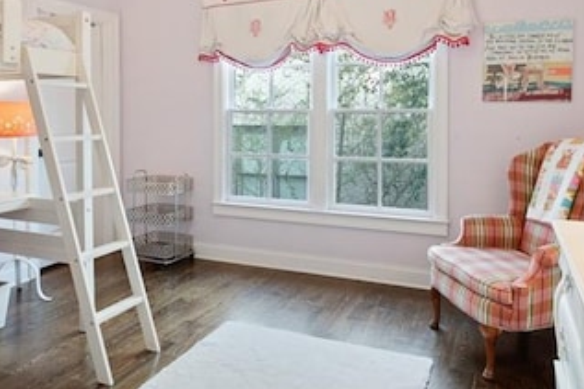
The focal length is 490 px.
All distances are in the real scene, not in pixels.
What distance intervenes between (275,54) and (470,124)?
153 centimetres

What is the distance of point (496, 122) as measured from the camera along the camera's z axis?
3.21 metres

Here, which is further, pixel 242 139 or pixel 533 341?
pixel 242 139

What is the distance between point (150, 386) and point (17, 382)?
0.63 metres

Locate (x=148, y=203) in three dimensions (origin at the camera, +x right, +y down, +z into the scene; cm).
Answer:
(-122, 5, 433)

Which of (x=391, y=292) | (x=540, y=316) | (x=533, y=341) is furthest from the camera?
(x=391, y=292)

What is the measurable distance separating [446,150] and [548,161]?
719mm

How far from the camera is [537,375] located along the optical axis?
7.94ft

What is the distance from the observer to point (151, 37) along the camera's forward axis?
13.8 ft

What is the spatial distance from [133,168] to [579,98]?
356cm

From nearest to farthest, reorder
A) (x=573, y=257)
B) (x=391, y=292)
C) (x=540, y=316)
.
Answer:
(x=573, y=257), (x=540, y=316), (x=391, y=292)

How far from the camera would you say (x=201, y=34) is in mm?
3950

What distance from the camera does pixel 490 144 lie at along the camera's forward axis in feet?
10.7

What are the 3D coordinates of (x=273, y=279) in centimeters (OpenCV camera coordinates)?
(-13, 60, 379)

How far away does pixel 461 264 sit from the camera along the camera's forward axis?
8.47 feet

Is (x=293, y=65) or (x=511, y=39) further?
(x=293, y=65)

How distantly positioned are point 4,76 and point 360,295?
258 cm

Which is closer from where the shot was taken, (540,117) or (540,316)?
(540,316)

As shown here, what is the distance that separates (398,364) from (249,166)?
212 cm

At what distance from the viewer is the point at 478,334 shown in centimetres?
283

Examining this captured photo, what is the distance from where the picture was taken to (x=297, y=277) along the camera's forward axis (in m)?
3.82

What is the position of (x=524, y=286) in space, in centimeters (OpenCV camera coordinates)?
(106, 40, 228)

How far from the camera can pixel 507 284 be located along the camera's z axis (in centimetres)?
233
